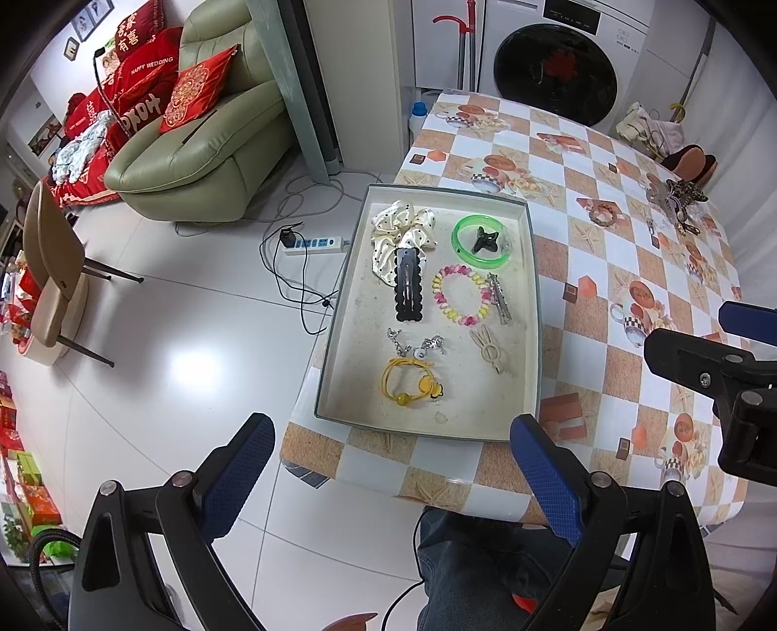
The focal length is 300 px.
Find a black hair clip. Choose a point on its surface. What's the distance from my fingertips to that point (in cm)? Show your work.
Where the fingertips would meet: at (391, 409), depth ≈ 13.1 cm
Black hair clip: at (408, 268), depth ≈ 32.2 cm
Ahead = object depth − fingertip depth = 32.2 − 13.1 = 19.1 cm
Right of the fingertips ≈ 1.8 cm
Down from the fingertips ≈ -10.4 cm
Total distance = √(ahead² + right² + down²) = √(19.1² + 1.8² + (-10.4)²) = 21.8 cm
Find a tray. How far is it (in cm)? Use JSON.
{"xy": [479, 404], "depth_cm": 29.0}
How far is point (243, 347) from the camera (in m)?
0.948
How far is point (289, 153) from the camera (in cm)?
126.1
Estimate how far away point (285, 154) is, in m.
1.258
